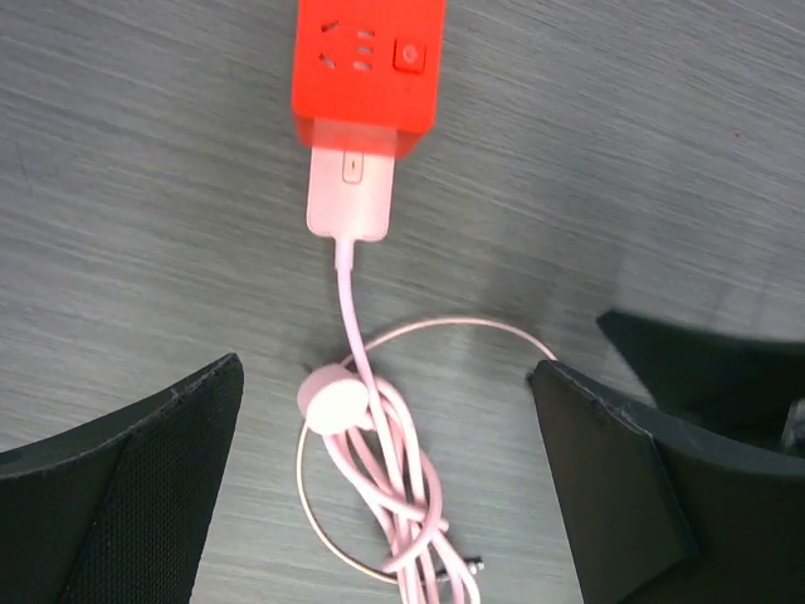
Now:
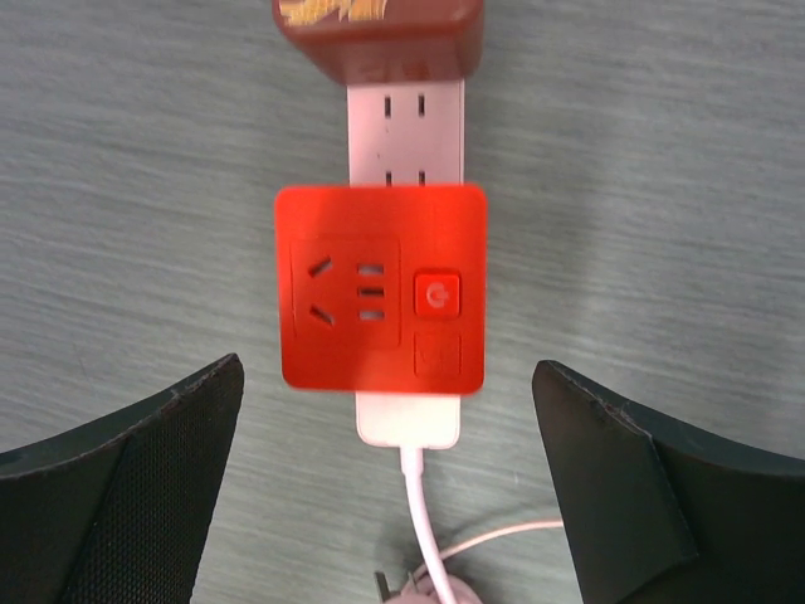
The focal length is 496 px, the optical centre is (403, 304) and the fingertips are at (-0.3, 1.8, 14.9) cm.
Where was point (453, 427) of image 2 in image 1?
[383, 222]
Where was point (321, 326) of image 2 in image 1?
[325, 69]
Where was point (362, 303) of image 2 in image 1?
[357, 56]
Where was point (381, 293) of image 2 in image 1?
[371, 51]
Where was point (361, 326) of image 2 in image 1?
[353, 72]
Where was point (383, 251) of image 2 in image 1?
[376, 21]
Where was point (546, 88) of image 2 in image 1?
out of view
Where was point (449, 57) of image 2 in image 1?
out of view
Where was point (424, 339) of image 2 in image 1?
[396, 87]
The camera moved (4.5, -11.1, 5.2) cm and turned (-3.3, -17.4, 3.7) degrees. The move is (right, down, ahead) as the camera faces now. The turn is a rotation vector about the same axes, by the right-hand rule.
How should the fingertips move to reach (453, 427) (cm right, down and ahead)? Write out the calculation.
In image 1: (383, 222)
Lens distortion: small
With the camera's turn undone = (383, 222) rotated by (3.3, 17.4, -3.7) degrees = (531, 185)
Shift in y = 185 - 427 = -242 px
Pixels from centre = 185 - 304 = -119 px
Depth = (focal length × move down - pixels from centre × move ahead) / shift = (496 × (-11.1) - (-119) × 5.2) / (-242) = (-5505.6 - (-618.8)) / (-242) = -4886.8 / (-242) = 20.2 cm
Right of the camera = (x - centre x) × depth / focal length = (453 - 403) × 20.2 / 496 = 2.0 cm
Down from the camera = (y - centre y) × depth / focal length = (427 - 304) × 20.2 / 496 = 5.0 cm
Offset = (right, down, depth) - fingertips = (2.0, 5.0, 20.2) - (-0.3, 1.8, 14.9) = (2.3, 3.2, 5.3) cm
Would the fingertips close on that exact spot? no
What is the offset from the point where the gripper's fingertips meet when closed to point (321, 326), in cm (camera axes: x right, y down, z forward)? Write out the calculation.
In image 1: (325, 69)
Lens distortion: small
With the camera's turn undone = (325, 69) rotated by (3.3, 17.4, -3.7) degrees = (460, 35)
Shift in y = 35 - 326 = -291 px
Pixels from centre = 35 - 304 = -269 px
Depth = (focal length × move down - pixels from centre × move ahead) / shift = (496 × (-11.1) - (-269) × 5.2) / (-291) = (-5505.6 - (-1398.8)) / (-291) = -4106.8 / (-291) = 14.1 cm
Right of the camera = (x - centre x) × depth / focal length = (321 - 403) × 14.1 / 496 = -2.3 cm
Down from the camera = (y - centre y) × depth / focal length = (326 - 304) × 14.1 / 496 = 0.6 cm
Offset = (right, down, depth) - fingertips = (-2.3, 0.6, 14.1) - (-0.3, 1.8, 14.9) = (-2.0, -1.2, -0.8) cm
Would the fingertips close on that exact spot? maybe
